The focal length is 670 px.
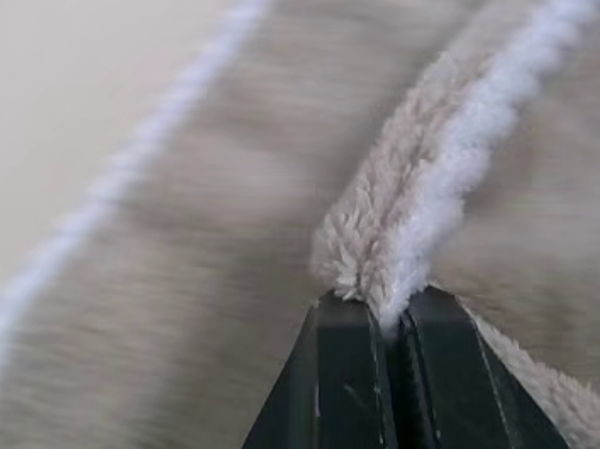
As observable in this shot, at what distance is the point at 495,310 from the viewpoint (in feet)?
0.33

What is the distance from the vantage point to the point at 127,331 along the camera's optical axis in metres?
0.11

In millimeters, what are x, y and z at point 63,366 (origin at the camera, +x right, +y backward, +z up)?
(-39, -110, -24)

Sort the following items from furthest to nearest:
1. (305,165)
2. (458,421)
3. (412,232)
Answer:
(305,165), (412,232), (458,421)

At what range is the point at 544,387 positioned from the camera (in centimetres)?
9.0

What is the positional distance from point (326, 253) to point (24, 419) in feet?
0.19

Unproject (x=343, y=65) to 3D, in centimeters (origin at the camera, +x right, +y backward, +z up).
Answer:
(0.9, -14.6, 3.5)

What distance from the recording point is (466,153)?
0.10 meters

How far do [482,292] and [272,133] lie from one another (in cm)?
5.6

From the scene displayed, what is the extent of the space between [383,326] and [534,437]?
2.2 centimetres

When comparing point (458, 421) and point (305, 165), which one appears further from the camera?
point (305, 165)

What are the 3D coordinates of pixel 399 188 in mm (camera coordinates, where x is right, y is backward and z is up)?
(14, -93, 5)

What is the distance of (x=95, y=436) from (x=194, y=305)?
0.085ft

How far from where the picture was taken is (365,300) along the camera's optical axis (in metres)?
0.08

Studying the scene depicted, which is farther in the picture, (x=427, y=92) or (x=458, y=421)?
(x=427, y=92)

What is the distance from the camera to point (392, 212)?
91 millimetres

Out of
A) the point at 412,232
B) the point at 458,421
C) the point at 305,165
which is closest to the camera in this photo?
the point at 458,421

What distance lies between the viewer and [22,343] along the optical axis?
115mm

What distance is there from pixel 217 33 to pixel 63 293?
3.00 inches

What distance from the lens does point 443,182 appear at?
0.309 ft

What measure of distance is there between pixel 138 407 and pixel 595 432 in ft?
0.22

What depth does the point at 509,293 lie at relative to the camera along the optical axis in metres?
0.10

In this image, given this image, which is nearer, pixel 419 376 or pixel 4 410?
pixel 419 376
